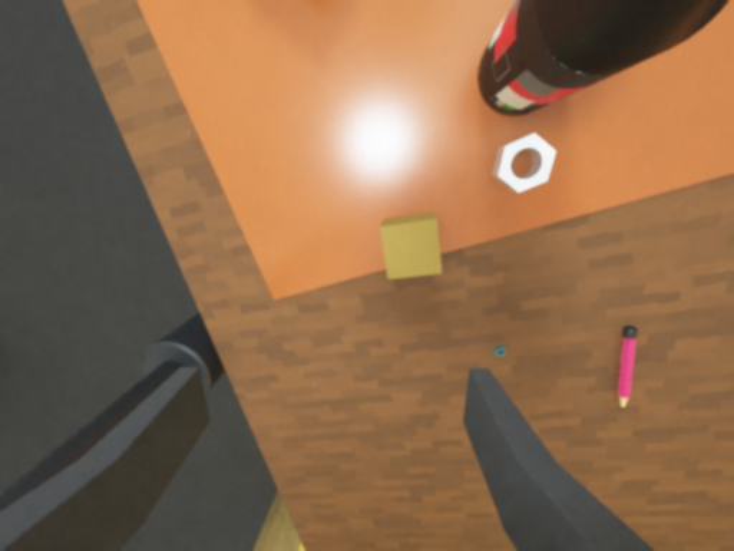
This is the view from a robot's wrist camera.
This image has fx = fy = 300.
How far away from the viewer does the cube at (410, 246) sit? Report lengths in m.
0.247
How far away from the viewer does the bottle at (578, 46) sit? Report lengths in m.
0.120
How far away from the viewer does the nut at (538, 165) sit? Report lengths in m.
0.244
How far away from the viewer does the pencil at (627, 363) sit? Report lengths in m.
0.298
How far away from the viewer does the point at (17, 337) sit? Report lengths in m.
1.690
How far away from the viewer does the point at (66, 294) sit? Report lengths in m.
1.537
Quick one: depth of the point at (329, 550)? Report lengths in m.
0.484
